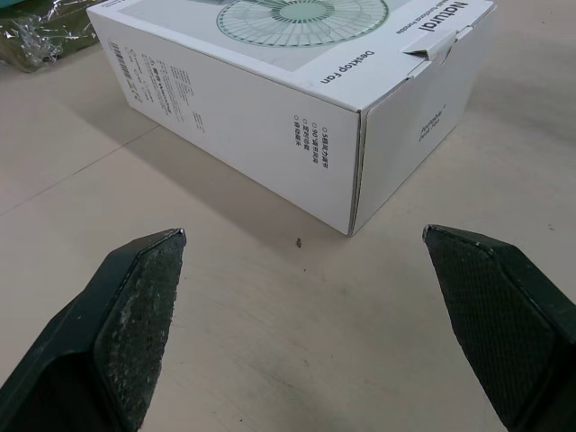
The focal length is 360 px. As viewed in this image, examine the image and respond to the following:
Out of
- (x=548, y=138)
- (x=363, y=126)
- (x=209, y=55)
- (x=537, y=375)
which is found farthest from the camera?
(x=548, y=138)

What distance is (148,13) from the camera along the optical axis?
0.234 metres

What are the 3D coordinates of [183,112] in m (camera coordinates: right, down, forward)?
(-0.071, -0.071, 0.243)

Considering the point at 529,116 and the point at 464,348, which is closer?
the point at 464,348

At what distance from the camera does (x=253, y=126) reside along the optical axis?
0.643ft

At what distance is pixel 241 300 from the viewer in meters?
0.169

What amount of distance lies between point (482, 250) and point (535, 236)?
0.451 feet

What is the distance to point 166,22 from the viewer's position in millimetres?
220

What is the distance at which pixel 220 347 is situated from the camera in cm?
15.3

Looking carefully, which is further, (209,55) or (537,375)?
(209,55)

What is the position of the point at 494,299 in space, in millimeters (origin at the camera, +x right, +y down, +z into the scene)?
(42, 17, 72)

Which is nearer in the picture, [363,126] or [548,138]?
[363,126]

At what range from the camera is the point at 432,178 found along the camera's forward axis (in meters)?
0.220

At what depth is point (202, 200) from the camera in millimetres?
218

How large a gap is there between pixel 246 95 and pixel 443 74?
106 millimetres

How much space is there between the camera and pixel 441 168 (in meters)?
0.226

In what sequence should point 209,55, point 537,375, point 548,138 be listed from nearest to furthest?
1. point 537,375
2. point 209,55
3. point 548,138

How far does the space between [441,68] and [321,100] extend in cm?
7.7

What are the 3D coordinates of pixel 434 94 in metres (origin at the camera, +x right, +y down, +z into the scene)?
(0.079, -0.066, 0.192)

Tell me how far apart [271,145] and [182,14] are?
113mm

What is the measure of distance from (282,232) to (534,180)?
15.5cm

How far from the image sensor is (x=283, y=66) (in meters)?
0.168

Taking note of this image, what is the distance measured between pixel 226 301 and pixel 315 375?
54 millimetres
